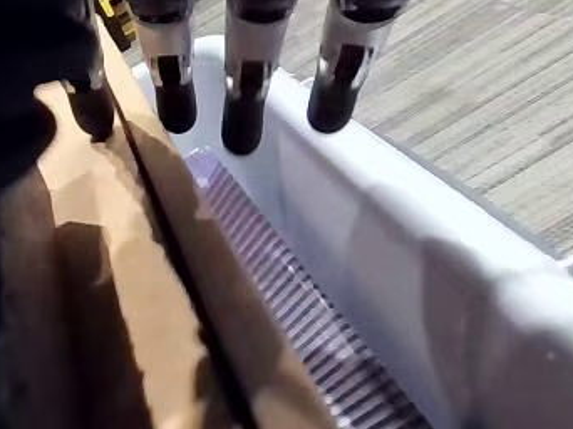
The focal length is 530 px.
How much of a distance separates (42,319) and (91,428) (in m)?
0.022

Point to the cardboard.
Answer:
(141, 339)

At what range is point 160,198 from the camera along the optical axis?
0.118m

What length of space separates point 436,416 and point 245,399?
19.9 cm

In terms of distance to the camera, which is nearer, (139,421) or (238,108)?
(139,421)

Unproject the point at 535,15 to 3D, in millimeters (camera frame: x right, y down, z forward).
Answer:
(403, -332, 1006)

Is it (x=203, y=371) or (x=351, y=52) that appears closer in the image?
(x=203, y=371)

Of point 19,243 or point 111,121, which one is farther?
point 111,121

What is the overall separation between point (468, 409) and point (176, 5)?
0.652 ft

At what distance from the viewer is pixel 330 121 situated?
17.2cm

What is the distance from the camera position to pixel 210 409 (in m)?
0.089

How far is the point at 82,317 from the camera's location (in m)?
0.099

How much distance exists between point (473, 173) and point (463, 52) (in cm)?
28.6

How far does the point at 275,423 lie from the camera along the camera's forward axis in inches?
3.44

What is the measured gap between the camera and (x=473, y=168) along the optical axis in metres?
0.817

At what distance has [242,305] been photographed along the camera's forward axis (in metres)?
0.099

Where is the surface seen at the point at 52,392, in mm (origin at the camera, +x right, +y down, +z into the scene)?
(-40, 31, 86)

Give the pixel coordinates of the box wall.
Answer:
[461,272]

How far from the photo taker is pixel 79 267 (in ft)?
0.352
